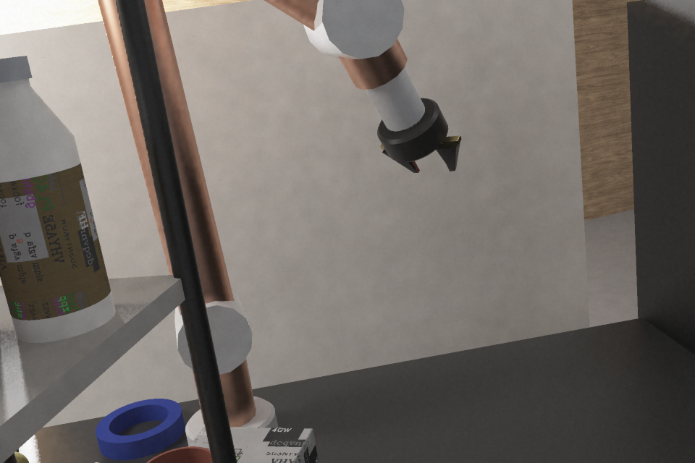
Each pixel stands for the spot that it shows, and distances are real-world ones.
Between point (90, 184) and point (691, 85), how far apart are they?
34.48 inches

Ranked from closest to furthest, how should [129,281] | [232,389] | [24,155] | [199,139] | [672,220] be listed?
[24,155] → [129,281] → [232,389] → [672,220] → [199,139]

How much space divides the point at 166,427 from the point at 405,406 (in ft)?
0.99

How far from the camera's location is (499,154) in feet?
4.11

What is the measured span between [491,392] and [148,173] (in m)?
0.51

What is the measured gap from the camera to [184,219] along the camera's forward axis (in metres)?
0.53

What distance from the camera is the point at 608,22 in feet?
11.92

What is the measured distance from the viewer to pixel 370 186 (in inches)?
48.67

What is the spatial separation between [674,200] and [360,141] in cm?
48.9

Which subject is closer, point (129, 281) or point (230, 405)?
point (129, 281)

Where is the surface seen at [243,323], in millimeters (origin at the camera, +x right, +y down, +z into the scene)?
(-118, 104, 838)

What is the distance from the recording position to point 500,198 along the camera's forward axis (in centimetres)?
127.1

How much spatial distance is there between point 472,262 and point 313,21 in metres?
0.66

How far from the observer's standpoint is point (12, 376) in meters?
0.41

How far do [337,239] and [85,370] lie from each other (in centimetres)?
84.7

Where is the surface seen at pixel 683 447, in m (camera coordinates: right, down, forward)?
(0.354, 0.228, 0.781)

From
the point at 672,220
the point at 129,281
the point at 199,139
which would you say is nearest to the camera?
the point at 129,281

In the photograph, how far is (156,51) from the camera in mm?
765

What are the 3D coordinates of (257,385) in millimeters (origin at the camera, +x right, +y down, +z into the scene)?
(-158, 272, 1300)

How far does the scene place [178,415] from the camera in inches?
37.51

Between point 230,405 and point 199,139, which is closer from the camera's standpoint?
point 230,405

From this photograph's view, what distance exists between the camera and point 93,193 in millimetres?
1182

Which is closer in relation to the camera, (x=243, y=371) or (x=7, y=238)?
(x=7, y=238)
